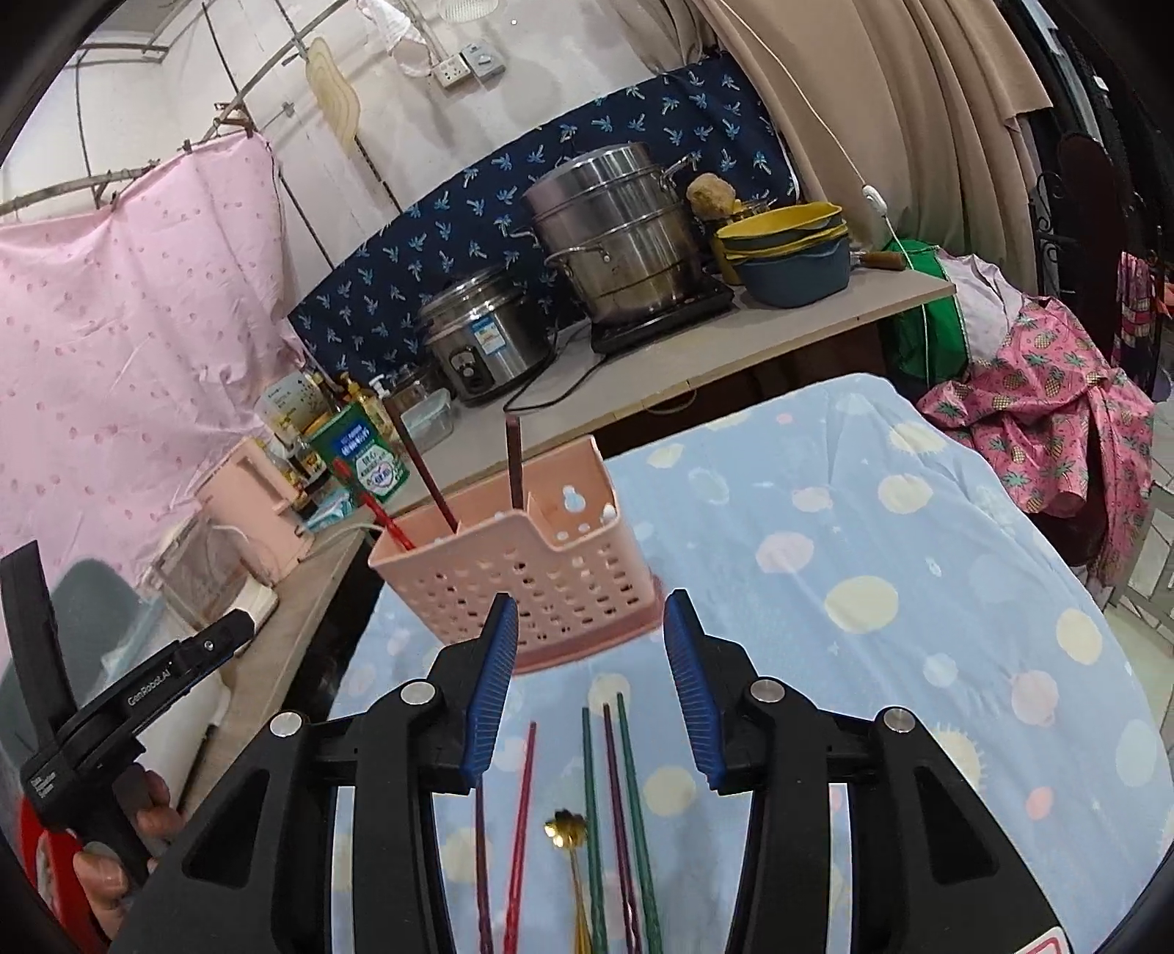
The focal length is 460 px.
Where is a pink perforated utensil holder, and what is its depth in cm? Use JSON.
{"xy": [529, 580], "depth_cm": 31.2}
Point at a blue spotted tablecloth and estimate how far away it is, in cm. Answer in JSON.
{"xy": [881, 588], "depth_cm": 26.8}
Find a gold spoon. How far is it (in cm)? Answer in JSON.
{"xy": [566, 826], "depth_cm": 22.9}
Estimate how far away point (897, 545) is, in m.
0.286
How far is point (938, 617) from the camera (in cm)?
22.7
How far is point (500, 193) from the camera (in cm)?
92.9
